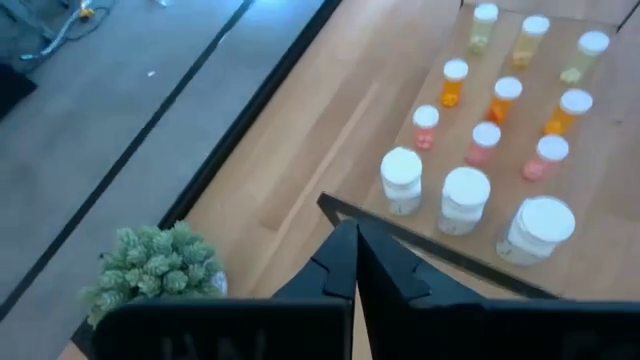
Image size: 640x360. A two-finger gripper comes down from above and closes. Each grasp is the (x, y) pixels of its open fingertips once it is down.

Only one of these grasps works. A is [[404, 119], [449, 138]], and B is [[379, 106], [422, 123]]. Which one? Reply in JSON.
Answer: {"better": "A", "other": "finger_hits_object"}

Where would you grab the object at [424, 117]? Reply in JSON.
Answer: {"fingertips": [[404, 129], [445, 131]]}

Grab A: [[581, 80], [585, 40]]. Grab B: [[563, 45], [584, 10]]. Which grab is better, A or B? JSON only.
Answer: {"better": "A", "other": "misses"}

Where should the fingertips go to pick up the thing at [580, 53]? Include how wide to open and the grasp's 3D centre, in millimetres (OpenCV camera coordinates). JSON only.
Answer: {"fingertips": [[560, 52], [605, 67]], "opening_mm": 49, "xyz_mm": [311, -147, 384]}

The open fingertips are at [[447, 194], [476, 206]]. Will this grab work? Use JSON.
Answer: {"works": false, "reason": "too_narrow"}

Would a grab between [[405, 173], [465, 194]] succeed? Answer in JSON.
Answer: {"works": false, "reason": "finger_hits_object"}

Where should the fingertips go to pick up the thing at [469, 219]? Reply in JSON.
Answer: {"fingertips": [[431, 188], [494, 214]]}

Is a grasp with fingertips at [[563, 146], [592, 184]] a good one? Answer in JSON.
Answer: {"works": false, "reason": "slips"}

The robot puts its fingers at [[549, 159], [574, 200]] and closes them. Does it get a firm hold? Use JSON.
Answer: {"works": false, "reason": "finger_hits_object"}

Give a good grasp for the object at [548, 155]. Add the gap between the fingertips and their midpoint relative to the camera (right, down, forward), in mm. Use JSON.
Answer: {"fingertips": [[521, 147], [565, 173]], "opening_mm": 48, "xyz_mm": [235, -24, 341]}

